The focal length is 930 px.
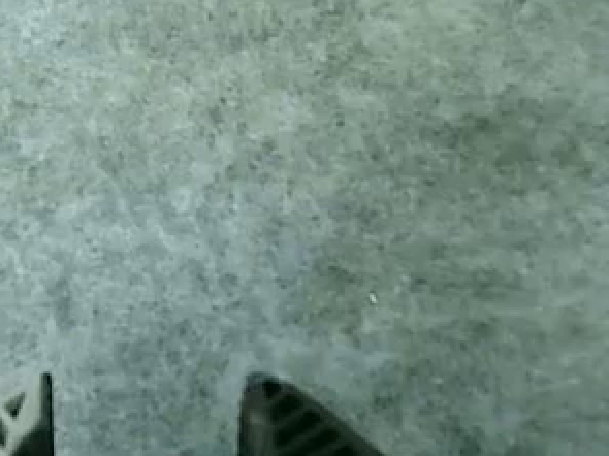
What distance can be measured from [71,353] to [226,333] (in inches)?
1.02

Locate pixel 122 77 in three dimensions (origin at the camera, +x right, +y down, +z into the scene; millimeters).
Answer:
(-32, -27, 165)

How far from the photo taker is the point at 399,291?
0.511ft

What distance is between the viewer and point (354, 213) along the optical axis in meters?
0.159

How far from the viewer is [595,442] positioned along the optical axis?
150 mm

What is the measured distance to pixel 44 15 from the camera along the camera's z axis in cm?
16.8

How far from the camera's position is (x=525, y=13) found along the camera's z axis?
17.1 centimetres

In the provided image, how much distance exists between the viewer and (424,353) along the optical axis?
6.02 inches

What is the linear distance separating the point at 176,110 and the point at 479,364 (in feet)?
0.217

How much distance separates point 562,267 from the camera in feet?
0.518

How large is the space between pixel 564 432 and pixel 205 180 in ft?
0.227

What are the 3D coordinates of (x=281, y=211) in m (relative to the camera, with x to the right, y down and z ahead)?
(-0.004, -0.003, 0.159)

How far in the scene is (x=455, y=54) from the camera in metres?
0.168

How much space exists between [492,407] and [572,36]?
0.216 ft

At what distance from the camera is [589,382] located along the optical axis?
0.153 metres

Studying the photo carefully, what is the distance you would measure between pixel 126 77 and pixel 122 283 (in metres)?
0.038

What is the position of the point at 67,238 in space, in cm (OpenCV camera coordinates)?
(-4.1, 0.2, 15.6)

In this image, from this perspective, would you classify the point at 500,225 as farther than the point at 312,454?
Yes

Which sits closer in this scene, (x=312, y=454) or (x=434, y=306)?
(x=312, y=454)

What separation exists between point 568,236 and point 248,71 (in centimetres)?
6.0
